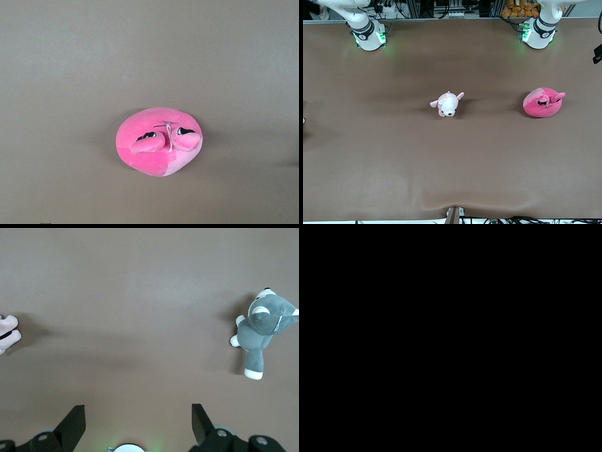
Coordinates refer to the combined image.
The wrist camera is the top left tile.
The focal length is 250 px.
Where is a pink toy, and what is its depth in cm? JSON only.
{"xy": [159, 140], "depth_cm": 43.6}
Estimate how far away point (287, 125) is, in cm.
60.0
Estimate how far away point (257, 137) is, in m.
0.611
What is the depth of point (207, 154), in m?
0.626
